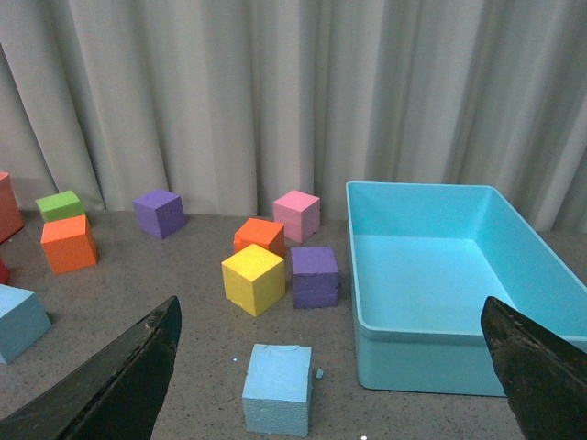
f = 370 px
distance from camera to the surface at (479, 71) (cm) = 60.3
the surface at (288, 217) distance from lens (cm) = 63.4
the surface at (322, 159) distance to camera (cm) = 69.9
the surface at (209, 405) range from camera (cm) = 37.3
